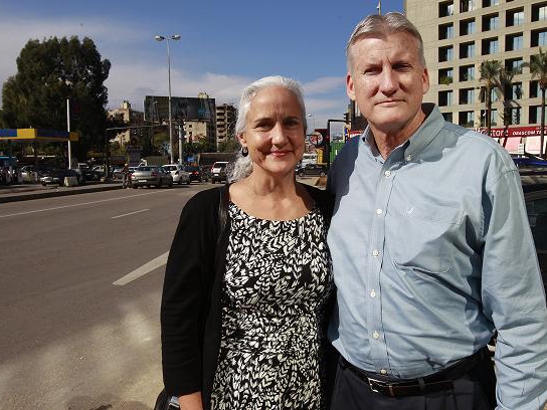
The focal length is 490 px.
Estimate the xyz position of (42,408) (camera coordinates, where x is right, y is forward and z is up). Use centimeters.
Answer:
(-159, 337, -140)

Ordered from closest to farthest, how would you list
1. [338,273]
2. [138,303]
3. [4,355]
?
[338,273] < [4,355] < [138,303]

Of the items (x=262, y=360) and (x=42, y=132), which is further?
(x=42, y=132)

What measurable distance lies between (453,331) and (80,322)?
4.51 m

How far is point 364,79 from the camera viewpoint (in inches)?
69.5

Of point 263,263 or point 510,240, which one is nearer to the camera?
point 510,240

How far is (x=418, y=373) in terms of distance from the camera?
5.39 feet

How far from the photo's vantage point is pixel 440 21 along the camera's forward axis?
59952 millimetres

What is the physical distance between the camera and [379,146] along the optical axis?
184 centimetres

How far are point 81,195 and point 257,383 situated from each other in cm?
2580

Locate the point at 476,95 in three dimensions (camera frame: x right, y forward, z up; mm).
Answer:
(23952, 56999, 12896)

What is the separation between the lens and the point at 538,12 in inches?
2077

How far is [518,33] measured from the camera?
54.3 m

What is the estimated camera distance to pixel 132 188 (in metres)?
31.9

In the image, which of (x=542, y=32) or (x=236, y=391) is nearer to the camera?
(x=236, y=391)

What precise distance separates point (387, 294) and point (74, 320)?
4.50 metres

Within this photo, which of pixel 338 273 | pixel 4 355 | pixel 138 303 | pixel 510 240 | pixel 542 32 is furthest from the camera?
pixel 542 32

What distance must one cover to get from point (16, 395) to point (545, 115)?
192 ft

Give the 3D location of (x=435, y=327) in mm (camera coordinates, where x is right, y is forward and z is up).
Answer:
(539, 1603, -405)

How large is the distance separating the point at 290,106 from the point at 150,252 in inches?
294

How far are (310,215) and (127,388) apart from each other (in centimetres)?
244

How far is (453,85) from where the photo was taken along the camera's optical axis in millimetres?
58529

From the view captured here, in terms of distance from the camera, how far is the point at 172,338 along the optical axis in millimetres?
1793
